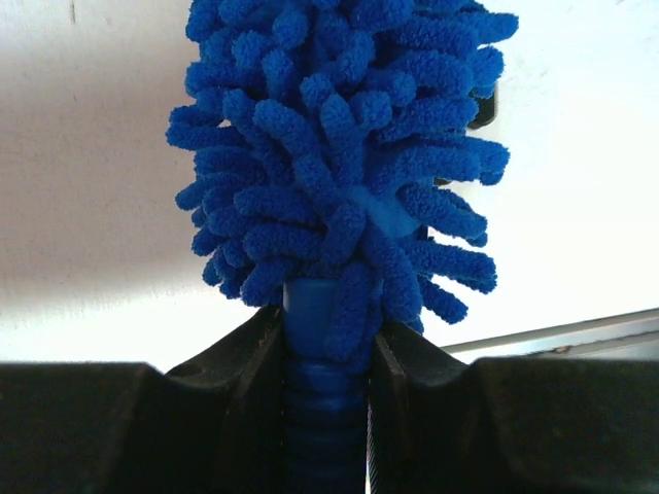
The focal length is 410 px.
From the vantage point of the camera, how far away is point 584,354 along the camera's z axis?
0.284 metres

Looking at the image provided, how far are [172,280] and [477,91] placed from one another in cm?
18.9

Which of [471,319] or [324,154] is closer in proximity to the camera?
[324,154]

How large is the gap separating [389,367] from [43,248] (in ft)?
0.723

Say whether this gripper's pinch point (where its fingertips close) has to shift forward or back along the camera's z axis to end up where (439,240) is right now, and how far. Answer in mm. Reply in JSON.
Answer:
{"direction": "forward", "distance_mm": 104}

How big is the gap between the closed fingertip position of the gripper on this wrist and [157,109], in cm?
14.7

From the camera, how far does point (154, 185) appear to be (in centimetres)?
22.3

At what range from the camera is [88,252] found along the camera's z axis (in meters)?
0.223

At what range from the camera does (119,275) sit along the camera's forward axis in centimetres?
22.7

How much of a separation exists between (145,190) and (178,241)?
0.108ft

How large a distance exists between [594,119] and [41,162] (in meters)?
0.331

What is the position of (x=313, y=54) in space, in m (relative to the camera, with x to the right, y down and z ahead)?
(-0.004, -0.050, 0.104)

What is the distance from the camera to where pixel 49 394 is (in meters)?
0.032

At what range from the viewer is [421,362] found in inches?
3.16

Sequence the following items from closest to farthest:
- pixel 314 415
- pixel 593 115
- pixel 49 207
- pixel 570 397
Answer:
pixel 570 397 → pixel 314 415 → pixel 49 207 → pixel 593 115

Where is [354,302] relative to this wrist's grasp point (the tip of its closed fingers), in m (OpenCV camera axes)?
(0.008, -0.004, -0.046)

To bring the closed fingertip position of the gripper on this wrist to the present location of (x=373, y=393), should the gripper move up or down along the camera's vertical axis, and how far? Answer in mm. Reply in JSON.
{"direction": "down", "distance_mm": 19}

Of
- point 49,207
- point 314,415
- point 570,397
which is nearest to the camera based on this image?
point 570,397

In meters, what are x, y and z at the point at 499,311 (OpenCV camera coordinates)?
(0.113, 0.043, 0.268)

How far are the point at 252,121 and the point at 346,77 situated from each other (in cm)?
2.7

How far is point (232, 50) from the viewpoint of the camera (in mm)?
105

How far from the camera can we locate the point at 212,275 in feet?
0.434

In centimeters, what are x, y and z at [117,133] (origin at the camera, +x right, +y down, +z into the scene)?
(-11.4, -6.1, 21.7)

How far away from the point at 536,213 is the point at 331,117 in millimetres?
214

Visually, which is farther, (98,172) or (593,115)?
(593,115)

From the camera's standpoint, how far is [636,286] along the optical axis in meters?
0.283
